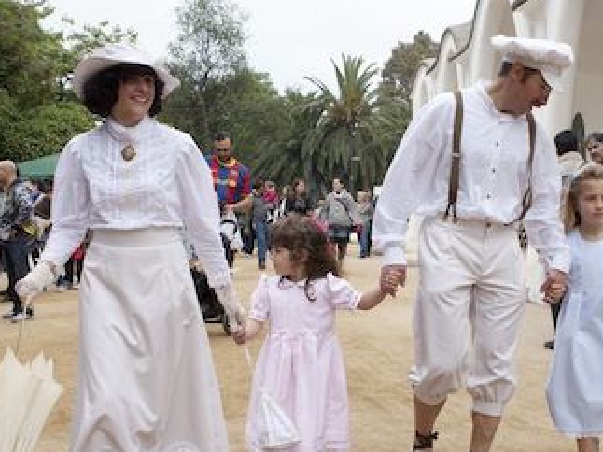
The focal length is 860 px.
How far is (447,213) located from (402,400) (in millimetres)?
2544

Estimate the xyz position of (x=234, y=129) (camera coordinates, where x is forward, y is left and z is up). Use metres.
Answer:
(50.90, 3.85, 5.62)

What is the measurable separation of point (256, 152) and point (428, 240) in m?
44.4

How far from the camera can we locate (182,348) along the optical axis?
3.60m

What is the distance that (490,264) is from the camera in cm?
379

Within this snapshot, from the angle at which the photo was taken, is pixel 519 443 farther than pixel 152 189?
Yes

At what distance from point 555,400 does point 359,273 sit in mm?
12821

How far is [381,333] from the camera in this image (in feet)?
30.1

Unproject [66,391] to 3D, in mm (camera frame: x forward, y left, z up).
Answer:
(6554, 1707, -1211)

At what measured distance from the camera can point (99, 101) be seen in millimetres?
3720

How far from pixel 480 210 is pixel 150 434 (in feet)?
5.50

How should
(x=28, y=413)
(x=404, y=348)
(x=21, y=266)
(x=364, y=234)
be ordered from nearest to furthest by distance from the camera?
(x=28, y=413) < (x=404, y=348) < (x=21, y=266) < (x=364, y=234)

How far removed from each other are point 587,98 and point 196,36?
34.1 meters

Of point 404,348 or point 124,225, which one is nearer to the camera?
point 124,225

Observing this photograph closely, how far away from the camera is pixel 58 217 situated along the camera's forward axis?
12.1ft

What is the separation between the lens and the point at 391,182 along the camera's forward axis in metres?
3.96

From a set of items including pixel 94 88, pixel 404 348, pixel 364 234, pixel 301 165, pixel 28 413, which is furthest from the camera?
pixel 301 165

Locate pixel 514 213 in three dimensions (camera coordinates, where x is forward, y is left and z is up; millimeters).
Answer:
(3874, -979, 56)

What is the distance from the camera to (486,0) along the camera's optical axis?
73.3 ft

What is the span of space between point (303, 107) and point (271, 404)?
4389cm

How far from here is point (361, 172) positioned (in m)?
44.9

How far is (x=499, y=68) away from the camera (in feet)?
13.1
